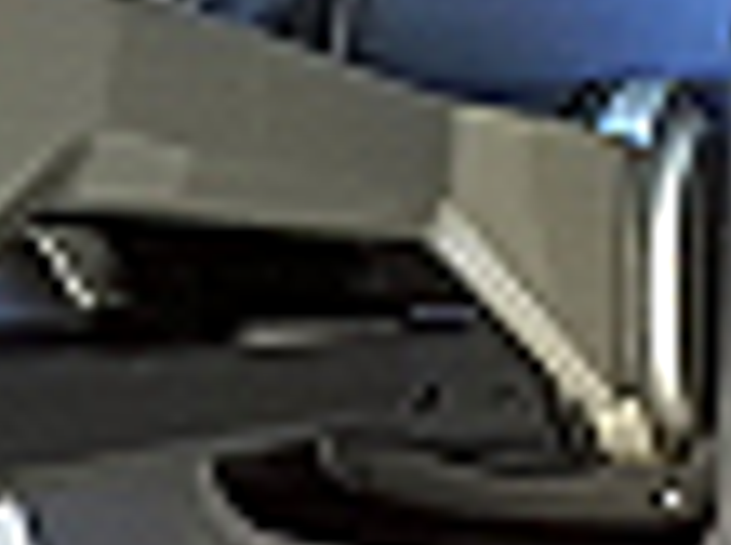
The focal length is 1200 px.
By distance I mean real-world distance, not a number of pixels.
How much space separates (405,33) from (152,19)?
310 millimetres

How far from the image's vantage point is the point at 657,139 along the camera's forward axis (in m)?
0.343

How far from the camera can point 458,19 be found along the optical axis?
0.481 meters

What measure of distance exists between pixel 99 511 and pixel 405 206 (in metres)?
0.289

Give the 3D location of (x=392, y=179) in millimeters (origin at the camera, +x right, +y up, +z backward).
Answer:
(6, 20, -257)

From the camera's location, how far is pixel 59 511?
1.669ft

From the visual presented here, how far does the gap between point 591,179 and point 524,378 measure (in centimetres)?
5.6

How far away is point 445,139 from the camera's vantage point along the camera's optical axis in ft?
0.897

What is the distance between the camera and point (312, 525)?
17.80 inches

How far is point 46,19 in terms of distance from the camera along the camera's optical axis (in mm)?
174

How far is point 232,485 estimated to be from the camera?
471 mm

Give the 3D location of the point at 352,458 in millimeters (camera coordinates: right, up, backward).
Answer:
(-4, -73, -471)

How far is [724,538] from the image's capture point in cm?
36.1

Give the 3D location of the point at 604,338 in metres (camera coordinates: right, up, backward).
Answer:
(0.066, -0.018, -0.324)

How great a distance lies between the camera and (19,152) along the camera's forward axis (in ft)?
0.564
